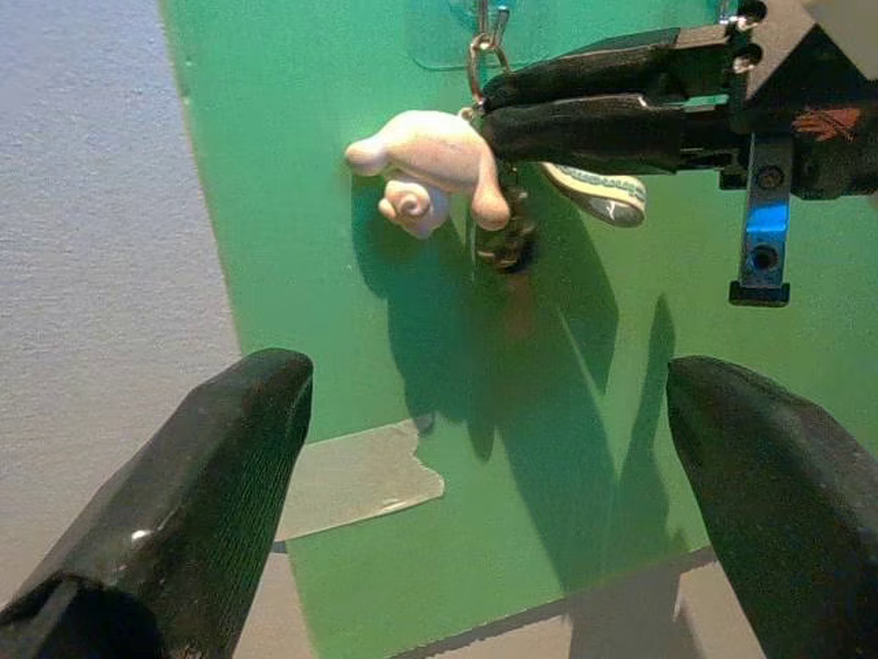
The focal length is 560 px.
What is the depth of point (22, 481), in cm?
19.5
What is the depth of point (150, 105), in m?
0.163
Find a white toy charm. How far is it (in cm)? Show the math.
Position in the image: (431, 157)
Edge pixels: (382, 213), (489, 147)
Size in pixels = √((489 - 382)² + (213 - 147)²) = 126 px
Actual size ≈ 3.8 cm
Depth = focal length · actual size / size in pixels = 560 · 3.8 / 126 = 16.9 cm
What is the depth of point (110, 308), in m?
0.182
